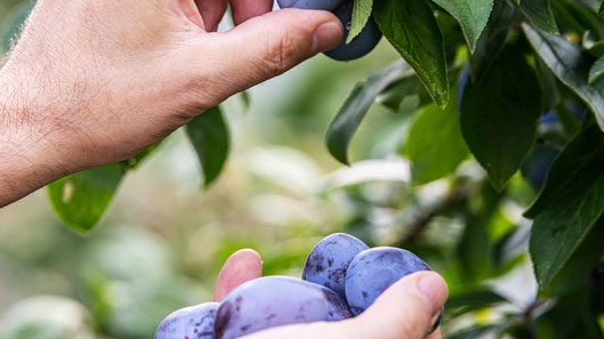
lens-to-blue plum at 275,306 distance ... 680 millimetres
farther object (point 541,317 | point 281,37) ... Point 541,317
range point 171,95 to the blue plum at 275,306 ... 110 millimetres
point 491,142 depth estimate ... 761 millimetres
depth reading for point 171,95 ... 730 millimetres
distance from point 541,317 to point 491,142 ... 152 millimetres
